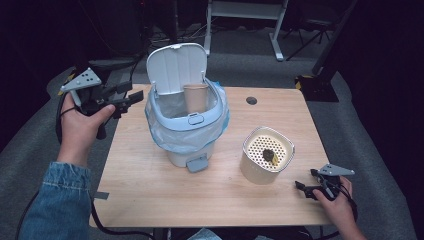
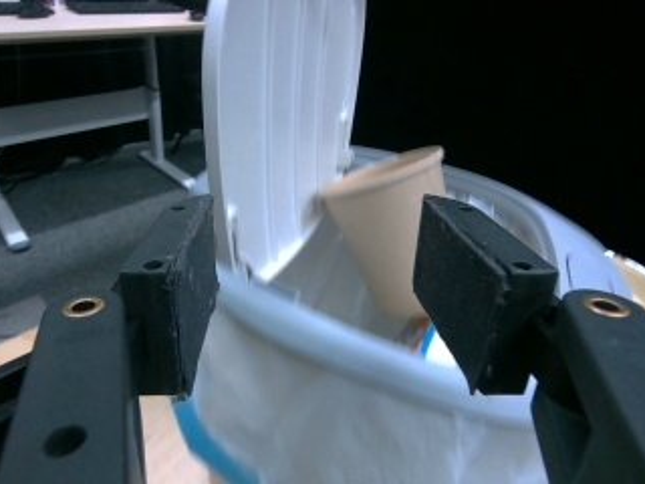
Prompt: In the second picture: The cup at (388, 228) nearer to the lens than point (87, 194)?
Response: Yes.

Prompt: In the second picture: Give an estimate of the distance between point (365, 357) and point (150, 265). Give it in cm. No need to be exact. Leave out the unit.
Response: 10

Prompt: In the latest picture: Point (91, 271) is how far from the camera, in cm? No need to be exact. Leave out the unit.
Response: 149

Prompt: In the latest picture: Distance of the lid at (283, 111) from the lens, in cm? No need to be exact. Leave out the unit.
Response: 21

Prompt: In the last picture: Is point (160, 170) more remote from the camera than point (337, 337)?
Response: Yes.

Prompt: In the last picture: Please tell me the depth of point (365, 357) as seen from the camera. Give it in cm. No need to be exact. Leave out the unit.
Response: 16

